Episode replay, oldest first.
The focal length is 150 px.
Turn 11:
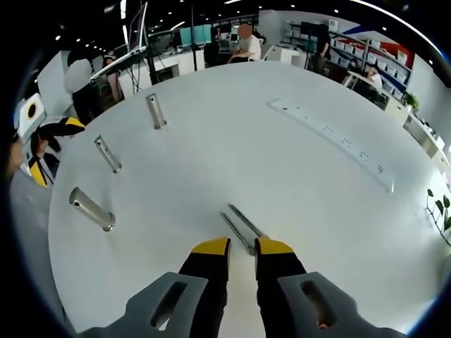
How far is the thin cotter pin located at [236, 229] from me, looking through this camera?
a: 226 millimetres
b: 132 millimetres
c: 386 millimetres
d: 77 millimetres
b: 132 millimetres

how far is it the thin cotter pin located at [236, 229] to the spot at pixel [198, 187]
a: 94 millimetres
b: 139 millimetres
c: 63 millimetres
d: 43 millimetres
c: 63 millimetres

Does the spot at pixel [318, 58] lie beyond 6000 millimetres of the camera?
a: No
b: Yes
a: No

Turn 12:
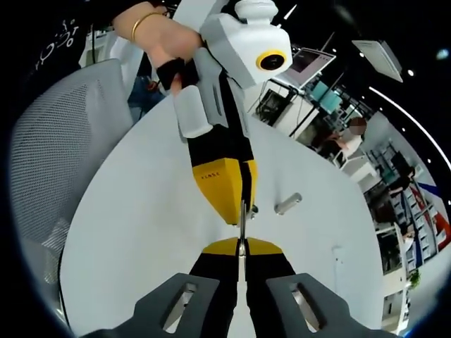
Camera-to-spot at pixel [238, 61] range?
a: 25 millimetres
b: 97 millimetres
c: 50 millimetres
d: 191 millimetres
b: 97 millimetres

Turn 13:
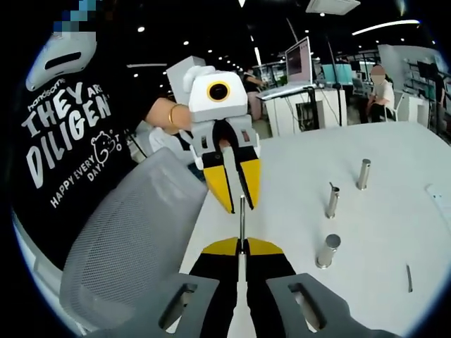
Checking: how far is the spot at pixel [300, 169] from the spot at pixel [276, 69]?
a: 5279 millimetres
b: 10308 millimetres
a: 5279 millimetres

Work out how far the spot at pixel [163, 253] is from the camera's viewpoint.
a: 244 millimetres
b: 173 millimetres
a: 244 millimetres

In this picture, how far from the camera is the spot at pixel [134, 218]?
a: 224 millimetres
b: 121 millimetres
a: 224 millimetres

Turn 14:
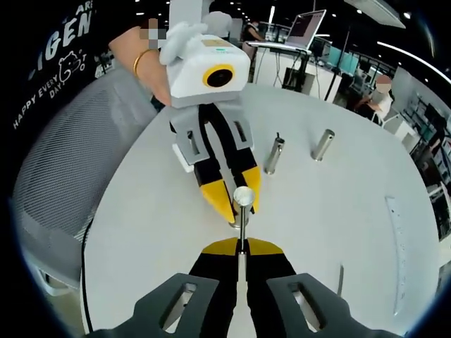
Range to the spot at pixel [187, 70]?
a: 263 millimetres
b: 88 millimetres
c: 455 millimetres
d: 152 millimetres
b: 88 millimetres

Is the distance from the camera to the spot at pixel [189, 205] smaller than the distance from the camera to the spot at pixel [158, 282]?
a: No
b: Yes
a: No

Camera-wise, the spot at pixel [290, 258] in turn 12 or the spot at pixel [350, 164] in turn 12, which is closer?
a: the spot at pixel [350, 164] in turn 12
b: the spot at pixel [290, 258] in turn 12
b: the spot at pixel [290, 258] in turn 12

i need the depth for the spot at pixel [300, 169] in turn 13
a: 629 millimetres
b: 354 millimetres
b: 354 millimetres

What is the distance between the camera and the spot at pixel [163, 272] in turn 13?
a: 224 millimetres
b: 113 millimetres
a: 224 millimetres

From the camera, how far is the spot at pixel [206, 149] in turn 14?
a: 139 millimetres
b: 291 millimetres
a: 139 millimetres

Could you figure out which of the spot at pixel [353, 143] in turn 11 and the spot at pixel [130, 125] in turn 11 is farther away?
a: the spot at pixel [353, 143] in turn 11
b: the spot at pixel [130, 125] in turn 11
b: the spot at pixel [130, 125] in turn 11

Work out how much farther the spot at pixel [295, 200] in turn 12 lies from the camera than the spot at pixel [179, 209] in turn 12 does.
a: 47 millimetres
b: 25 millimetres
a: 47 millimetres

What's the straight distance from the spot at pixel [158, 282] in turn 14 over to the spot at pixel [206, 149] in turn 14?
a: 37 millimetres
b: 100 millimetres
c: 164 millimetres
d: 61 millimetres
c: 164 millimetres

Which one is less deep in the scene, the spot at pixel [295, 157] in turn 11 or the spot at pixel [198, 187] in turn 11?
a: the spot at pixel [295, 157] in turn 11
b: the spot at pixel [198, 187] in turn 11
b: the spot at pixel [198, 187] in turn 11

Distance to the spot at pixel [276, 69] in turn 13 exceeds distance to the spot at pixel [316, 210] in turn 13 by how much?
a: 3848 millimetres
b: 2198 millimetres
a: 3848 millimetres

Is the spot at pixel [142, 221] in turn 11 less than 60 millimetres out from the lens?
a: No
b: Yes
a: No

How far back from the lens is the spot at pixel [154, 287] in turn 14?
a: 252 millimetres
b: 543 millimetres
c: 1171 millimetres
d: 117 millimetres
d: 117 millimetres

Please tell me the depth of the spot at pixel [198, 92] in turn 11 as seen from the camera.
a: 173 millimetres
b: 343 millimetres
b: 343 millimetres

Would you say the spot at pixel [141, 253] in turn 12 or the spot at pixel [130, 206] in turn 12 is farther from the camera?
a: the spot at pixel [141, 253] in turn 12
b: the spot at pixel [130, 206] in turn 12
b: the spot at pixel [130, 206] in turn 12

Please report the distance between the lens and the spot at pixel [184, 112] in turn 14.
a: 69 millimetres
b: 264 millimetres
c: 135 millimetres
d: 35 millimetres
c: 135 millimetres

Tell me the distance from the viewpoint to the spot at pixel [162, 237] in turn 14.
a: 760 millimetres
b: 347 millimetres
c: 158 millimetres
c: 158 millimetres

